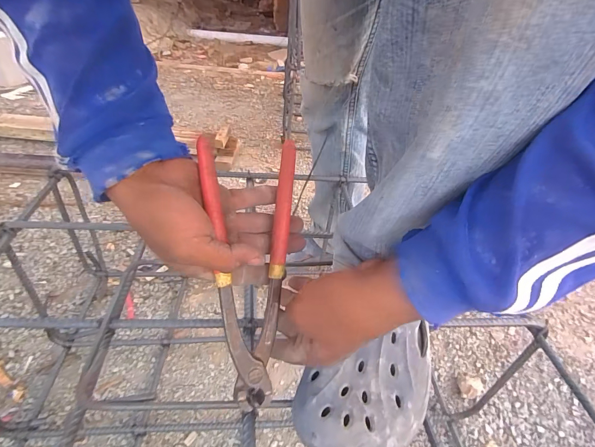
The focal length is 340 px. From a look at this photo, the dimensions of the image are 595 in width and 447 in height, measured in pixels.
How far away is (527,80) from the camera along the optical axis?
0.158 meters

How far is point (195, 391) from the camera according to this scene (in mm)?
583

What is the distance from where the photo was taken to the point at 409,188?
0.212m

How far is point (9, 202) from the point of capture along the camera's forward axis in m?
0.982

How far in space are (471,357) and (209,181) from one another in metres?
0.664

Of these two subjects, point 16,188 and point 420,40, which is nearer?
point 420,40

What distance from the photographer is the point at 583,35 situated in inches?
5.60

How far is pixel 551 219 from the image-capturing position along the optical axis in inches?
6.95

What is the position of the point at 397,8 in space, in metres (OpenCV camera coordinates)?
(0.054, -0.117, 0.187)

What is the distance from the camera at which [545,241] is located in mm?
180

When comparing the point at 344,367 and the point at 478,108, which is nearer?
the point at 478,108

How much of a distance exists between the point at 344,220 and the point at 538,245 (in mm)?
146

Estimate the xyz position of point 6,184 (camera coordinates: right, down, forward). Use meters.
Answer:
(-0.884, -0.118, 1.045)

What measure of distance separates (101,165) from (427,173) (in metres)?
0.210

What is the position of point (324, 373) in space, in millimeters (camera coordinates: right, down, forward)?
(23, 128, 293)

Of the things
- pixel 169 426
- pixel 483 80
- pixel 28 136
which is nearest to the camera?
pixel 483 80

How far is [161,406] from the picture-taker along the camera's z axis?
297 millimetres

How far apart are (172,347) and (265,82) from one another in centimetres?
182.4

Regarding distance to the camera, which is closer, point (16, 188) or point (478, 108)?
point (478, 108)

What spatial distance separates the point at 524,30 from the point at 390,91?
0.305ft

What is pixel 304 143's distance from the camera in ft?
4.627

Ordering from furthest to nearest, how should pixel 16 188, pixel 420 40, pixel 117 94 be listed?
pixel 16 188, pixel 117 94, pixel 420 40

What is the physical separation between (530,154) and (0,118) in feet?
5.571
